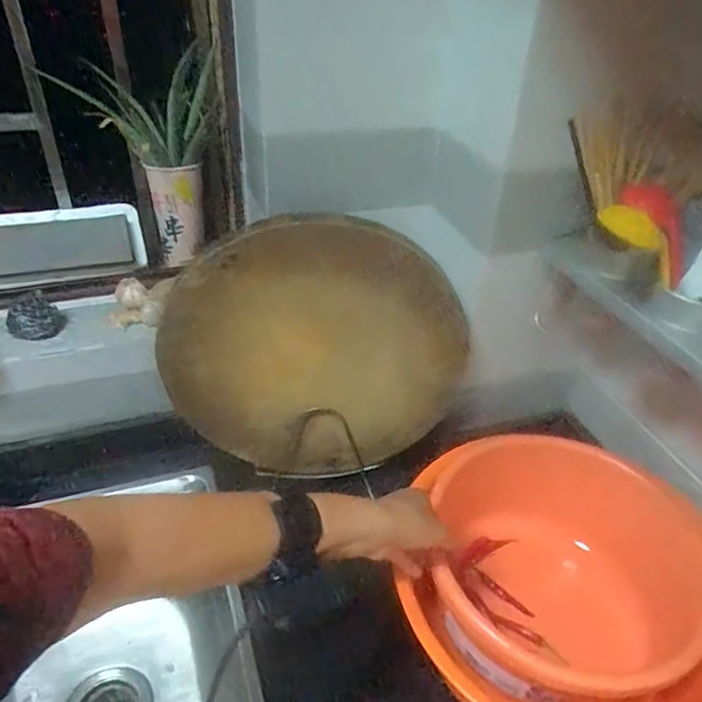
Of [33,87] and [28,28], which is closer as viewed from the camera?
[28,28]

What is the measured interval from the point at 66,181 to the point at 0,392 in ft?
1.470

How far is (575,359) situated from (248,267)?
491 millimetres

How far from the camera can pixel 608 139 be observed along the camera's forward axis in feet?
2.021

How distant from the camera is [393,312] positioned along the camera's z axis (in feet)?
2.308

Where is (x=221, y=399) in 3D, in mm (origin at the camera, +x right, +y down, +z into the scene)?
(-163, 61, 747)

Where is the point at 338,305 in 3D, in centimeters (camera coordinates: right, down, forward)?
(-1.5, -5.4, 69.7)

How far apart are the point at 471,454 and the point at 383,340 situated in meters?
0.171

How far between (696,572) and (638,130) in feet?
1.624

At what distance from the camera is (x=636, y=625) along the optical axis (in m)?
0.697

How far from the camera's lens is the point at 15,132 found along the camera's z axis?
0.894m

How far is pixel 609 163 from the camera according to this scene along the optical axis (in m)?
0.626

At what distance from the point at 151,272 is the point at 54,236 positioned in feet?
0.457

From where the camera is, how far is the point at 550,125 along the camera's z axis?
61.0 centimetres

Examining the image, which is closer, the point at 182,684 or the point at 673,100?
the point at 673,100

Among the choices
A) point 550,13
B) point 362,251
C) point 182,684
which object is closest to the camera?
point 550,13

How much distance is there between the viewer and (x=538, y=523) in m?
0.742

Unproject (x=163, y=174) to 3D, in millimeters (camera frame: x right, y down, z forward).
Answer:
(-273, -257, 868)

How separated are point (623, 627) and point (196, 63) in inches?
36.64

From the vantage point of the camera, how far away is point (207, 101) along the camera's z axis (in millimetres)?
877

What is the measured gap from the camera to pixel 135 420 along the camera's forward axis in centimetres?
81.9

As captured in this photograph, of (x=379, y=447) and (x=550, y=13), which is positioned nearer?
(x=550, y=13)

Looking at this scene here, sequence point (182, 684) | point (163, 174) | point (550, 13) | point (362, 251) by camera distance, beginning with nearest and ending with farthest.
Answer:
1. point (550, 13)
2. point (362, 251)
3. point (182, 684)
4. point (163, 174)
